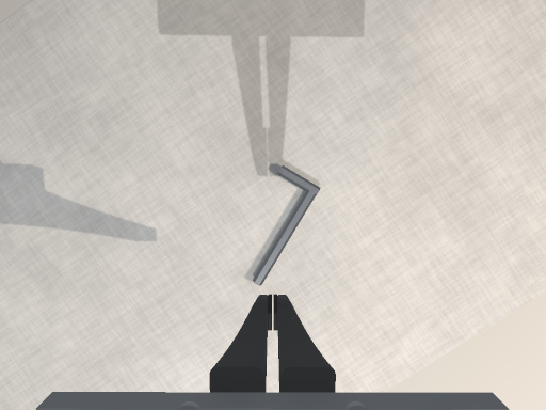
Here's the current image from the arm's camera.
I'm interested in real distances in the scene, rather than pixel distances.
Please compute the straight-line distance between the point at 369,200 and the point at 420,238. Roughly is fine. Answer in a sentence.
A string stretched from the point at 369,200 to the point at 420,238 would measure 41 mm.
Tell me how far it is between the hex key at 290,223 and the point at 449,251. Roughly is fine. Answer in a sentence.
The Euclidean distance from the hex key at 290,223 to the point at 449,251 measures 104 mm.
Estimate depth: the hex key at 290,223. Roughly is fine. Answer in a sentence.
The hex key at 290,223 appears at a camera distance of 204 mm.
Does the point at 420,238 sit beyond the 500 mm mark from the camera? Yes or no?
no
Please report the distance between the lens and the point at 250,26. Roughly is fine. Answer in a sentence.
Along the camera's viewing axis, the point at 250,26 is 204 mm out.
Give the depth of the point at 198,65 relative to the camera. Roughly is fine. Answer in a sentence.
Measured from the camera, the point at 198,65 is 206 mm away.
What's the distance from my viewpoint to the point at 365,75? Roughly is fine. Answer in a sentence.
Along the camera's viewing axis, the point at 365,75 is 205 mm out.
